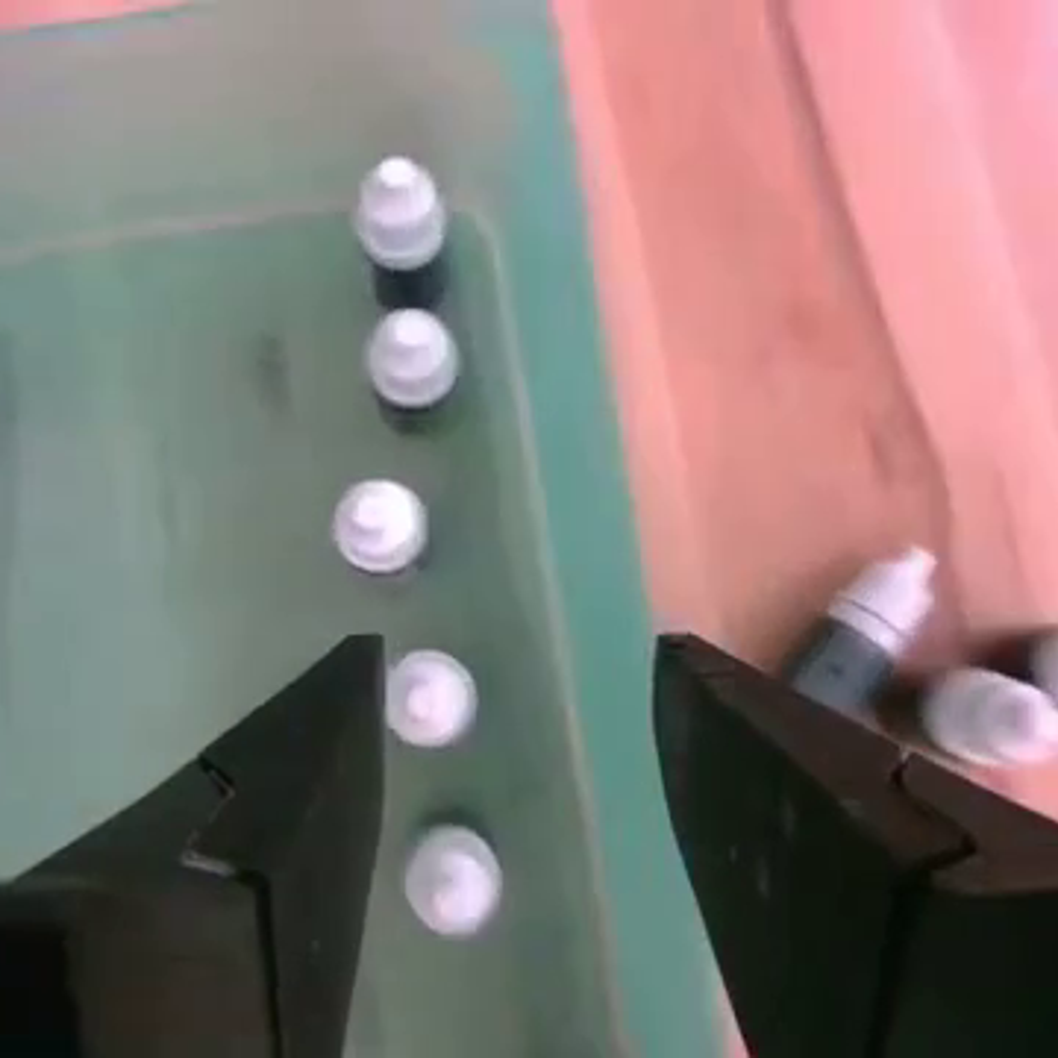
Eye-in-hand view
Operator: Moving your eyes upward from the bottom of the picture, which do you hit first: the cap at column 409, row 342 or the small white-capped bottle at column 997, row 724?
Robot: the small white-capped bottle
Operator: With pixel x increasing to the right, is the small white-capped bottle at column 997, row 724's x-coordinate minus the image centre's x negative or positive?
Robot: positive
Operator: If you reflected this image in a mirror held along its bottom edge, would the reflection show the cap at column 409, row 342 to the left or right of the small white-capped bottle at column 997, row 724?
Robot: left
